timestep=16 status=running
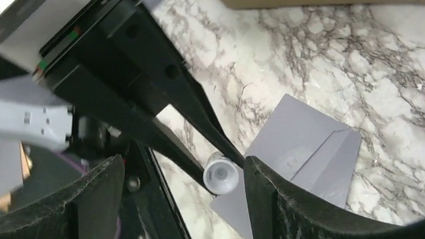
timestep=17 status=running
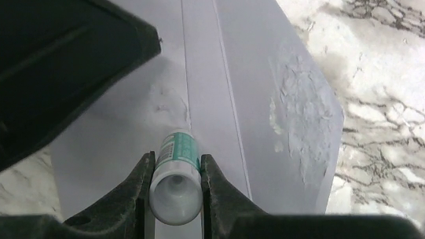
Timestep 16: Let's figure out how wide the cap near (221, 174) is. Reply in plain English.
Close to 0.020 m.
